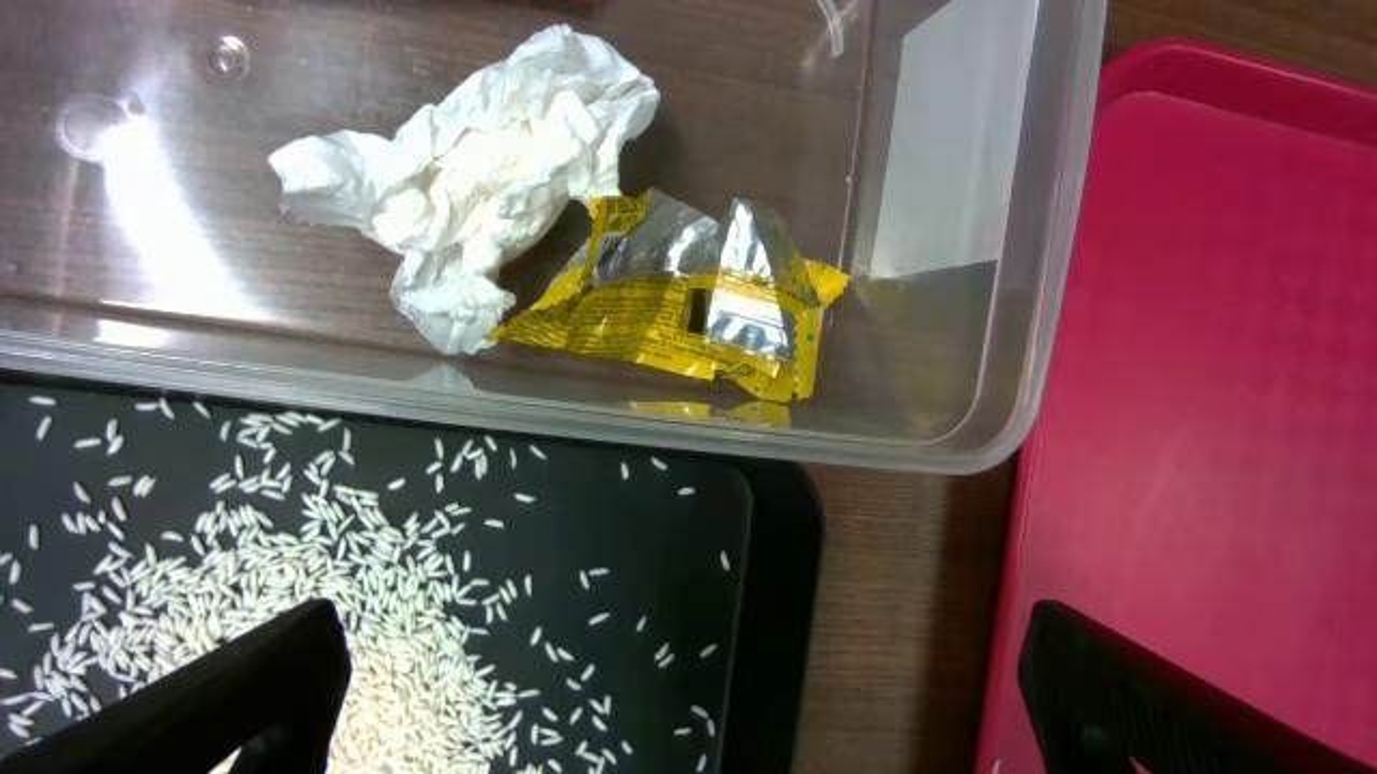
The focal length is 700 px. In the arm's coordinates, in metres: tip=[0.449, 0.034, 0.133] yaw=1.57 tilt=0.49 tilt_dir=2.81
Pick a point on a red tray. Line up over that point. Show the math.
Red tray: at (1193, 529)
Going straight down, the gripper lands at: (615, 493)
Offset right in the image ~ 0.232 m
Offset up in the image ~ -0.019 m
Image right, in the arm's axes = (cos(yaw), sin(yaw)) = (cos(1.57), sin(1.57)) = (0.001, 1.000)
Image up, in the arm's axes = (-sin(yaw), cos(yaw)) = (-1.000, 0.001)
Move = offset right * image right + offset up * image up = 0.232 * (0.001, 1.000) + (-0.019) * (-1.000, 0.001) = (0.019, 0.232) m
Goal = tip + move = (0.449, 0.034) + (0.019, 0.232) = (0.468, 0.266) m
Length of the move = sqrt(0.019**2 + 0.232**2) = 0.233 m
Lined up before moving (within 0.02 m)? 0.233 >= 0.02, so no
